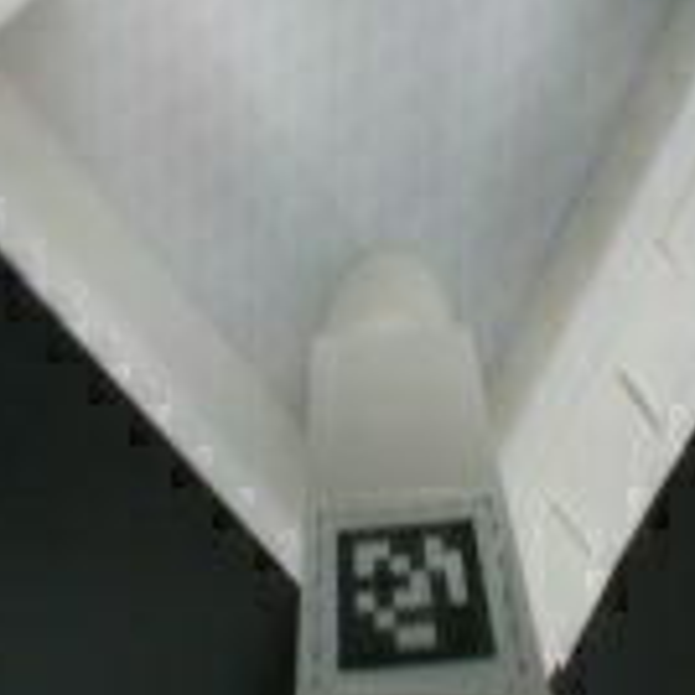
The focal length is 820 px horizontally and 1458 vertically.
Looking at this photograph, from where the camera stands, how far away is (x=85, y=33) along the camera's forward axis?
180 millimetres

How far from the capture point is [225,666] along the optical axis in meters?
0.215

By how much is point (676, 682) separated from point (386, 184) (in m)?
0.106

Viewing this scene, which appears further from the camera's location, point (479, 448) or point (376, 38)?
point (376, 38)

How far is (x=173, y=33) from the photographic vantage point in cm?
17.8

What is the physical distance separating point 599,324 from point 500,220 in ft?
0.102

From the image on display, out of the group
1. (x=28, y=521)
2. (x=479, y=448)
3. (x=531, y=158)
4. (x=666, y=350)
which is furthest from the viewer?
(x=28, y=521)

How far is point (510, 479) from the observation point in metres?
0.165

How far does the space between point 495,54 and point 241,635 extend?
105 millimetres

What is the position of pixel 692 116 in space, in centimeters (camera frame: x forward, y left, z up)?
(14.9, -6.3, 2.4)

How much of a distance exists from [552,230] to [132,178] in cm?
9.4

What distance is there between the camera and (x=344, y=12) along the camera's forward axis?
0.573 ft

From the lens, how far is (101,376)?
7.88 inches

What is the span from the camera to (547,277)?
17.8cm

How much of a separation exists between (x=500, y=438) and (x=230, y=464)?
0.185 ft

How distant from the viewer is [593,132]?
176 millimetres

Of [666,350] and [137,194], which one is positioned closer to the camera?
[666,350]

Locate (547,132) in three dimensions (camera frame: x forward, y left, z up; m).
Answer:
(0.176, -0.043, 0.026)

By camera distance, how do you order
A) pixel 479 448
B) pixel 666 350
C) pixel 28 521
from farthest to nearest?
pixel 28 521, pixel 666 350, pixel 479 448

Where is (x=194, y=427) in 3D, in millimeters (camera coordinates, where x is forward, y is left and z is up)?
(170, 32, -9)

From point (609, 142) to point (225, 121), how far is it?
83mm

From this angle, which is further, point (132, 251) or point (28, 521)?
point (28, 521)

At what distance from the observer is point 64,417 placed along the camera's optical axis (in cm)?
20.3
